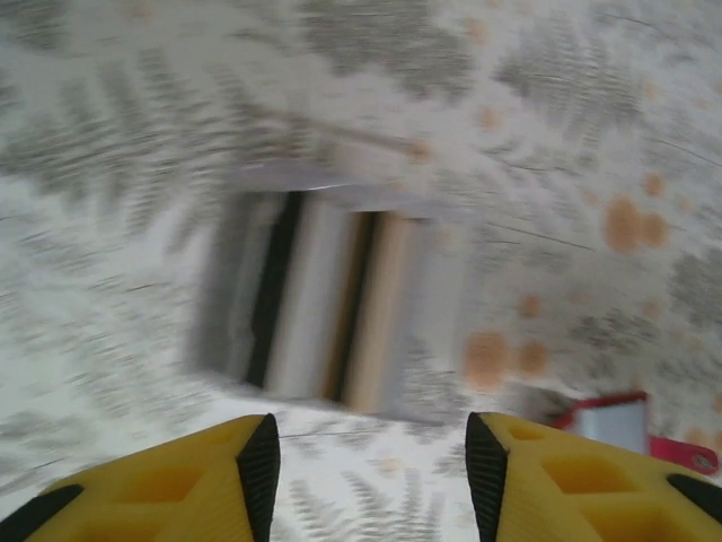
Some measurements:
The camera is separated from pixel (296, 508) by 0.238 meters.
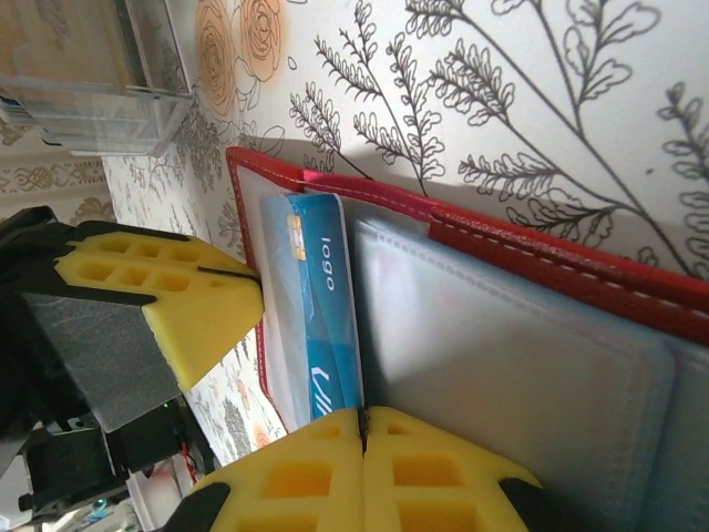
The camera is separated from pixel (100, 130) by 0.198 meters.
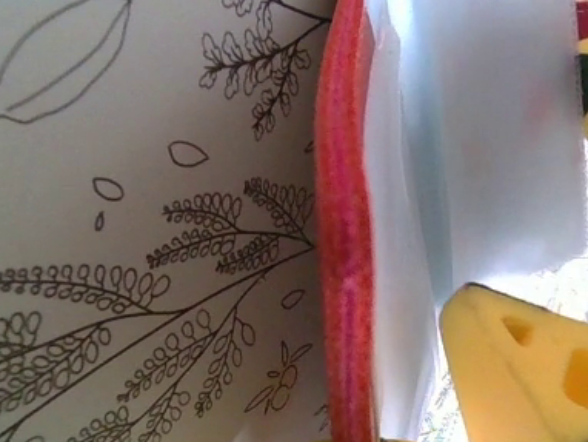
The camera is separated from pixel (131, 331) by 0.080 meters.
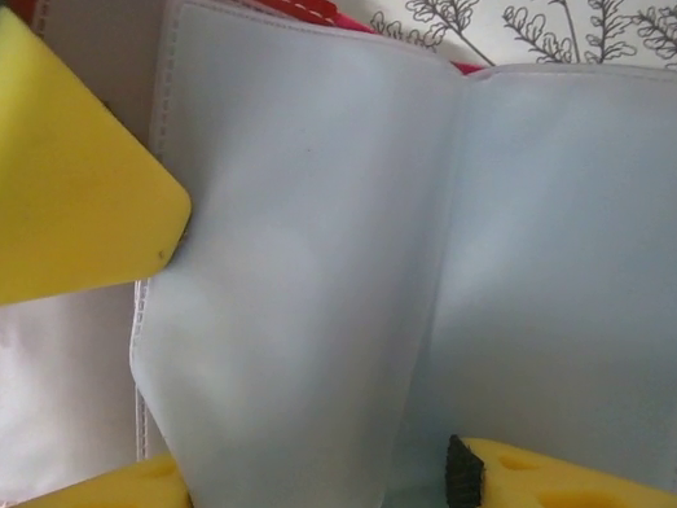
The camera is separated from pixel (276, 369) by 0.094 meters.
